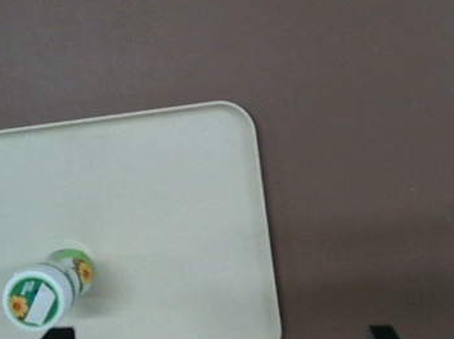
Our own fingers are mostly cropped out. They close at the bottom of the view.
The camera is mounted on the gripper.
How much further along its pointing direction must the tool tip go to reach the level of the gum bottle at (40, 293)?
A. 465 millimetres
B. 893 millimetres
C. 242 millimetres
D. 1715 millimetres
C.

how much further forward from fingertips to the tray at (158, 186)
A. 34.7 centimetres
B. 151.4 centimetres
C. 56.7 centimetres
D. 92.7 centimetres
A.

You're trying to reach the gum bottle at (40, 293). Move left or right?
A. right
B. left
B.

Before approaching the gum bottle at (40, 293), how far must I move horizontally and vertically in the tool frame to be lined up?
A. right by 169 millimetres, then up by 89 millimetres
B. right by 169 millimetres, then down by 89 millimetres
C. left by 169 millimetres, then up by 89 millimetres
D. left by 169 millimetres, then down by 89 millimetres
D.

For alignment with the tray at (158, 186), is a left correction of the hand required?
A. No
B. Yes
B.

